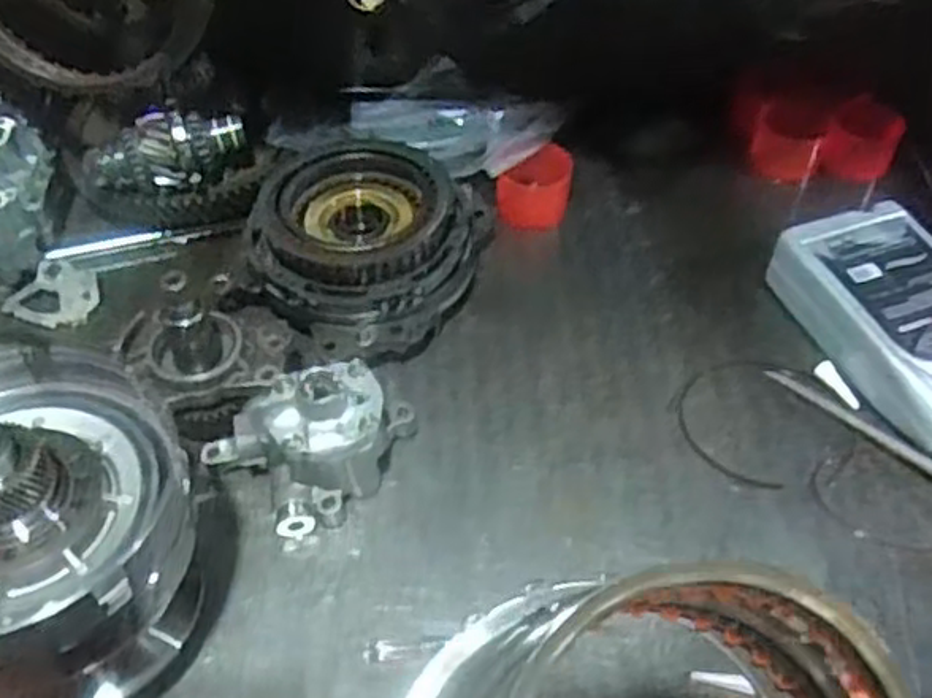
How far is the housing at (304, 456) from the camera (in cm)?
65.5
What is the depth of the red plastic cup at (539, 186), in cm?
84.4
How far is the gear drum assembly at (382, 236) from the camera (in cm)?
75.7
